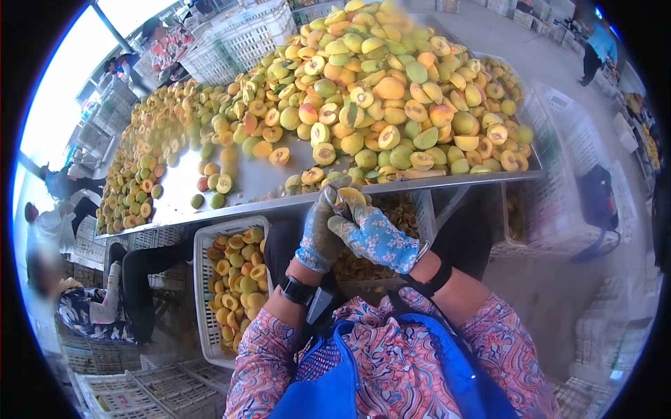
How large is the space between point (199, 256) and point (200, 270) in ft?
0.195

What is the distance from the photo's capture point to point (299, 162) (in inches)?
22.47

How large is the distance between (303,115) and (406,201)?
51.9 centimetres

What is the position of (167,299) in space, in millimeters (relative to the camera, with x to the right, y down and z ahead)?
(-1059, 506, 910)

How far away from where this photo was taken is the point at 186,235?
3.292ft

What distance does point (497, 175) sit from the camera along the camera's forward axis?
41.3 cm

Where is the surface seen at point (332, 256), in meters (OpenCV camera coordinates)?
(-0.016, 0.067, 0.354)

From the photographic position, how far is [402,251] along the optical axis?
289 millimetres

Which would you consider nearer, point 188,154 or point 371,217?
point 371,217

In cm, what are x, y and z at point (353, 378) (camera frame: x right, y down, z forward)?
(1.2, 16.5, 17.4)

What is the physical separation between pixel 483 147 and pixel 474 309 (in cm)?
41.3

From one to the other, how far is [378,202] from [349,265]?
11.66 inches

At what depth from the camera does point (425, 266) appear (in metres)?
0.283

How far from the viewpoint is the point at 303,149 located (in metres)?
0.587

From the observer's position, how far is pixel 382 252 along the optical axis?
28.9cm

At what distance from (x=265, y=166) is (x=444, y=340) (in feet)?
1.970

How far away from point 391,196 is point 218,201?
63.4cm

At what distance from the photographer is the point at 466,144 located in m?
0.437

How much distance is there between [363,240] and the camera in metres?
0.290
